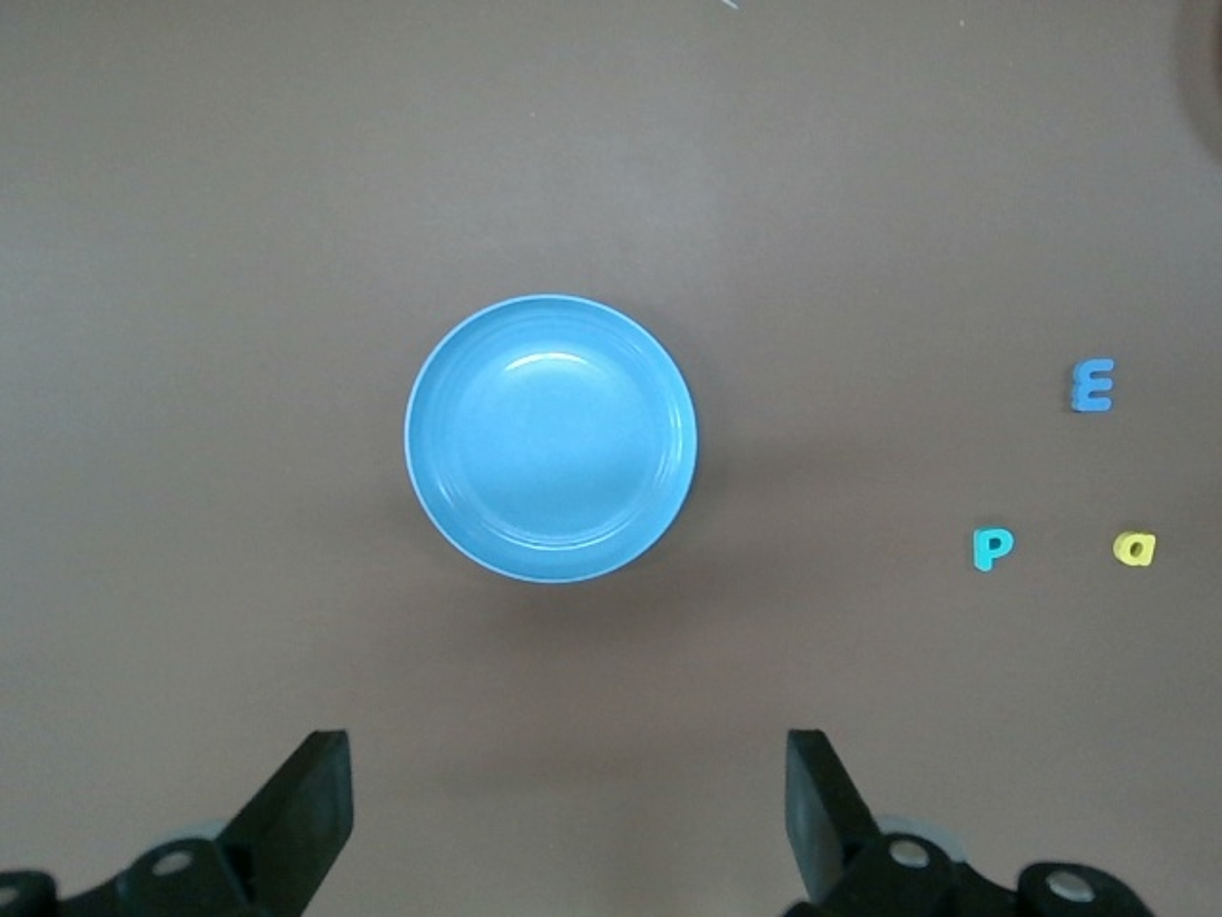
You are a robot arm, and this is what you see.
Question: the blue plate how wide
Answer in a sentence.
Answer: The blue plate measures 19.8 cm across.

Question: From this vantage point, how far off is the blue plate? Answer in a sentence.
Answer: The distance from the camera to the blue plate comes out to 51.8 cm.

